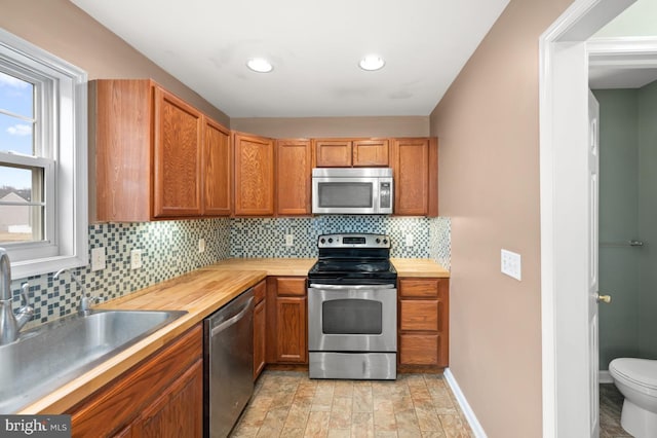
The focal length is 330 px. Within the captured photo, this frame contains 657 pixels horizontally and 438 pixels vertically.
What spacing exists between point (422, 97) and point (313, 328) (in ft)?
7.18

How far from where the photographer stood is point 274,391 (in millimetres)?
2574

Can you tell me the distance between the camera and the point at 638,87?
2.54 m

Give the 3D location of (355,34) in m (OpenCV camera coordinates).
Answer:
(0.15, -1.05, 1.85)

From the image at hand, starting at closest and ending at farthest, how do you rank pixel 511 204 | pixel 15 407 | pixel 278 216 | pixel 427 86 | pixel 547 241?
pixel 15 407, pixel 547 241, pixel 511 204, pixel 427 86, pixel 278 216

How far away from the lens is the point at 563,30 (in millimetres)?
1184

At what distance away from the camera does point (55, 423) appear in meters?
0.89

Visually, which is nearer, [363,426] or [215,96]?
[363,426]

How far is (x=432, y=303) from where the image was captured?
2760 mm

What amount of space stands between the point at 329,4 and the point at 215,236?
2.33 m

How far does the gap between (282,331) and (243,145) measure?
1689mm

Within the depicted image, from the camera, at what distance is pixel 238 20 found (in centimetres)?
173

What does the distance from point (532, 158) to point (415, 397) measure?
6.38 feet

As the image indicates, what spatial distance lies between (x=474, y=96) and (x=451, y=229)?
105 centimetres

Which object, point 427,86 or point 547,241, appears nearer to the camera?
point 547,241

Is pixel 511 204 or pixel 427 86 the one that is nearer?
pixel 511 204

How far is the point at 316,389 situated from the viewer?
2.60 m

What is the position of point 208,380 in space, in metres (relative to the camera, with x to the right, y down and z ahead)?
(-0.64, 0.86, 1.74)

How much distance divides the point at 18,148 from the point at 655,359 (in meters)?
4.28

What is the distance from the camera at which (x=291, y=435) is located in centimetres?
204

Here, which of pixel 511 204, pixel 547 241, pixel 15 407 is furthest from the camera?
pixel 511 204

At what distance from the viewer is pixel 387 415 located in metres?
2.23

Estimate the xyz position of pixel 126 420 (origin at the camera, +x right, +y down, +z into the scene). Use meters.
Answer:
(-0.71, 0.70, 1.15)
